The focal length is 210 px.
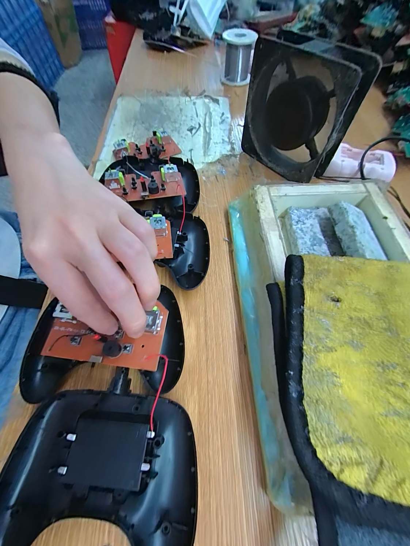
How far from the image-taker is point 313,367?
128mm

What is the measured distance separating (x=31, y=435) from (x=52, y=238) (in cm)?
14.3

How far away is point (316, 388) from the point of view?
12.3 centimetres

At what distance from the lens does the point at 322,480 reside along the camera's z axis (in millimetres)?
103

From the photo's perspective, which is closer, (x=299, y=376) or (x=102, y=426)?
(x=299, y=376)

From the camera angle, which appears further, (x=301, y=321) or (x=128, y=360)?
(x=128, y=360)

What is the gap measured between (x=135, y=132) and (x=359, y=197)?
0.331 m

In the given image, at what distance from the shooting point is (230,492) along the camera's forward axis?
0.143m

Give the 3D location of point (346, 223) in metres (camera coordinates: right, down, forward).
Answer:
(0.129, -0.045, 0.195)

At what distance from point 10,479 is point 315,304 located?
23.1 centimetres

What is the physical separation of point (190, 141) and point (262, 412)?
362 mm

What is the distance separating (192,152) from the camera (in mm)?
320

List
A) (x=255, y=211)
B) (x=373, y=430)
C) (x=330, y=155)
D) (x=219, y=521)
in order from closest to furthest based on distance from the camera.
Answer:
(x=373, y=430) → (x=219, y=521) → (x=255, y=211) → (x=330, y=155)

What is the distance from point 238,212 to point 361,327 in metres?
0.160

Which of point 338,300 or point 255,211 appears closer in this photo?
point 338,300

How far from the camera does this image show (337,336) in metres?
0.141

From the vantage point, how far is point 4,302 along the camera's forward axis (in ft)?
0.793

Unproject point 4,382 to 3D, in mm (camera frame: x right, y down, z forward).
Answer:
(-235, 128, 250)

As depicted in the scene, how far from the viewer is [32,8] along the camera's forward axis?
1667mm

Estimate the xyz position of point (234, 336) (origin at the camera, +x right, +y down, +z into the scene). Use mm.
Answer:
(27, 58, 197)

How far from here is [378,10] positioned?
1.349 ft

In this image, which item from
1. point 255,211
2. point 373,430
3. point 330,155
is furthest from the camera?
point 330,155

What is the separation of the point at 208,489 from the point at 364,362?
0.134 metres
